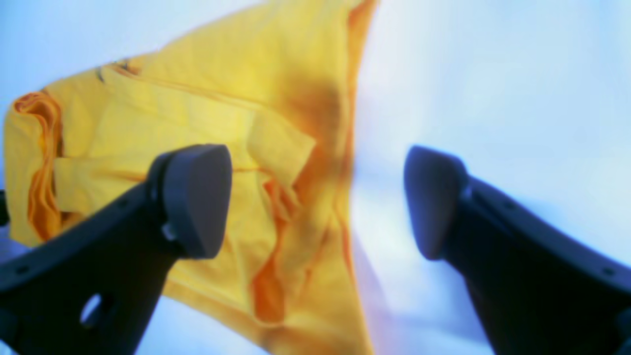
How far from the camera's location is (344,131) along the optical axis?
0.477 feet

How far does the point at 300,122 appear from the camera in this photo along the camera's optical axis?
0.510 feet

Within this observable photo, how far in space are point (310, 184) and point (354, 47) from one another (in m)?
0.07

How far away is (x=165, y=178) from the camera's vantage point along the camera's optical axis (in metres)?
0.07

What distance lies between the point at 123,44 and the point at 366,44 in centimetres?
21.5

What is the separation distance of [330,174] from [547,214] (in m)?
0.10

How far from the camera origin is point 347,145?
147 millimetres

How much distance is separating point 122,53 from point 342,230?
0.24 meters

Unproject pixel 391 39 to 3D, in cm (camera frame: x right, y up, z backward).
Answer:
(3.7, 6.8, -13.3)

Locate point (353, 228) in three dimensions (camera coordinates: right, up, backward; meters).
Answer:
(0.020, -0.027, -0.148)

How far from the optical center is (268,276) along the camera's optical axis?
158 millimetres

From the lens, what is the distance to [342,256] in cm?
14.6

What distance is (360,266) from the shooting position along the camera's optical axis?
147mm

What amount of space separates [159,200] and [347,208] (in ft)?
0.32

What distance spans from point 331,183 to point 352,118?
37mm

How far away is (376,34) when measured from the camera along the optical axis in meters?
0.14

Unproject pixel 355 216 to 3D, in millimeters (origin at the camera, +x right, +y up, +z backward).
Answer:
(21, -21, -148)

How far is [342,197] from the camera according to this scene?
5.87 inches
